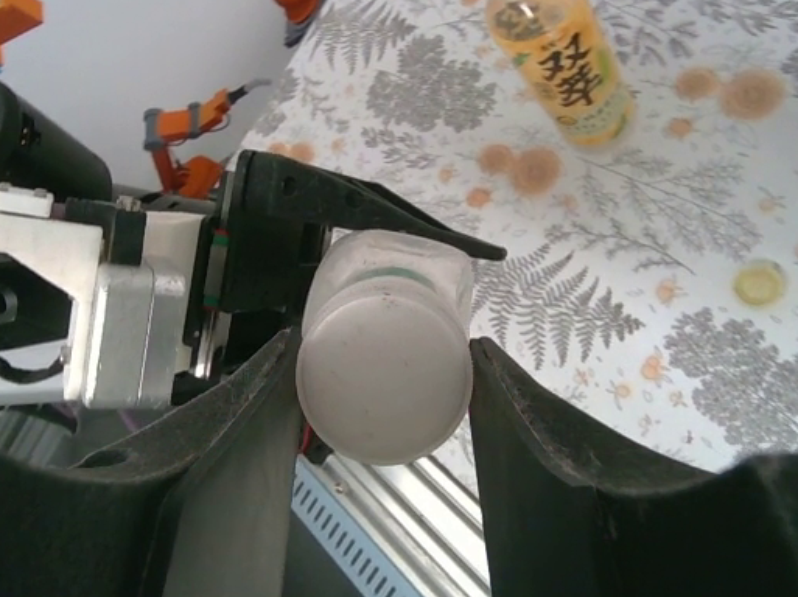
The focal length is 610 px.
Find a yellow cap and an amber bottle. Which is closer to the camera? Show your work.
Yellow cap: at (758, 282), depth ≈ 42.8 cm
Amber bottle: at (554, 44), depth ≈ 37.8 cm
Depths: 37.8 < 42.8
Closer to the camera: amber bottle
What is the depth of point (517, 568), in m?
0.091
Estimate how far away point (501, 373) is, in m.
0.114
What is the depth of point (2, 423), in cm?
88.9
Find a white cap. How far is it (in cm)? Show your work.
Pixel: (383, 363)
Endpoints: (322, 308), (448, 435)
Span in the image = √((448 - 322)² + (435 - 308)²) = 179 px
Physical span ≈ 3.9 cm
Distance = focal length × physical span / span in the image = 610 × 3.9 / 179 = 13.3 cm
